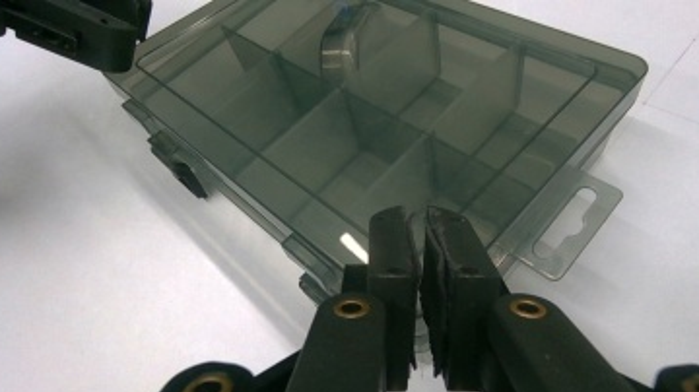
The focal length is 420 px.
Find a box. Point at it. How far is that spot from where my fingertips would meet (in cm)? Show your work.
Where the fingertips would meet: at (415, 257), depth ≈ 11.2 cm
Box: at (379, 125), depth ≈ 17.8 cm
Forward = object depth − fingertip depth = 17.8 − 11.2 = 6.6 cm
Right of the fingertips ≈ -1.0 cm
Down from the fingertips ≈ -5.2 cm
Straight-line distance = √(forward² + right² + down²) = √(6.6² + (-1.0)² + (-5.2)²) = 8.5 cm
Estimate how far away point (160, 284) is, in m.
0.199
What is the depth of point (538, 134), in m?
0.144
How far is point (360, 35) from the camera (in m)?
0.201
